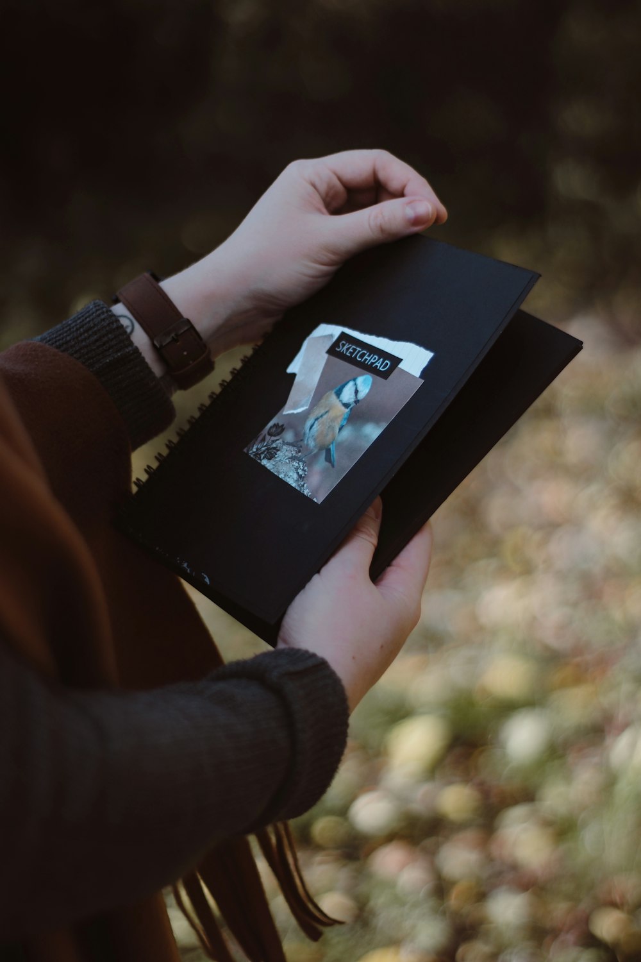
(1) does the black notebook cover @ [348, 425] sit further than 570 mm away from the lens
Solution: No
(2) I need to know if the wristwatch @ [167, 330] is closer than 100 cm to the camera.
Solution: Yes
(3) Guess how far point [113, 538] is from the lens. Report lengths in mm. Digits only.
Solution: 480
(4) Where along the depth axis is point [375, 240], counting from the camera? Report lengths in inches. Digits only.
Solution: 19.5
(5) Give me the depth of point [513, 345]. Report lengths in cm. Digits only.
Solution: 47.8
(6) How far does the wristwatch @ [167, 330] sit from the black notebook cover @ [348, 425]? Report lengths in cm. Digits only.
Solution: 11.9
